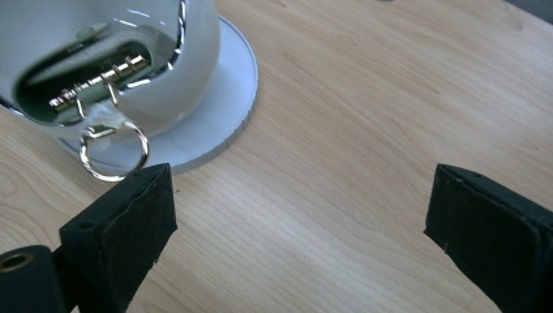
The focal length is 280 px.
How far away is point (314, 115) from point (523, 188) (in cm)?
18.3

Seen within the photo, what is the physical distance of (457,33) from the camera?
30.2 centimetres

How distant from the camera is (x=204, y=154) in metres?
0.20

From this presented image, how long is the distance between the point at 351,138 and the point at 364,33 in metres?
0.12

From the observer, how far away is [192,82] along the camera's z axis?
0.15 meters

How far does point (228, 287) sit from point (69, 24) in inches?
8.49

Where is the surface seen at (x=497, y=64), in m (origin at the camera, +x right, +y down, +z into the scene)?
(0.228, -0.094, 0.290)

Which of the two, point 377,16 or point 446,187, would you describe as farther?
point 377,16

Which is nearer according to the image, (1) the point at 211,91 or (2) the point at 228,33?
(1) the point at 211,91

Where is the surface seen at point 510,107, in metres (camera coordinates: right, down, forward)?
(0.224, -0.046, 0.268)

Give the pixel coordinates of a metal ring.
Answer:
[115, 149]

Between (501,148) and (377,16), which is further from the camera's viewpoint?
(377,16)

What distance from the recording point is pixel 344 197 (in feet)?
0.70

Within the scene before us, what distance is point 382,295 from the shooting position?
0.622 feet

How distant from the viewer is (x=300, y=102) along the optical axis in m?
0.24

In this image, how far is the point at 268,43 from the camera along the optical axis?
0.27 metres

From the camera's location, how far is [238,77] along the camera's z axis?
234 millimetres

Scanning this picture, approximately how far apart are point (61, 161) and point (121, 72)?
0.383ft
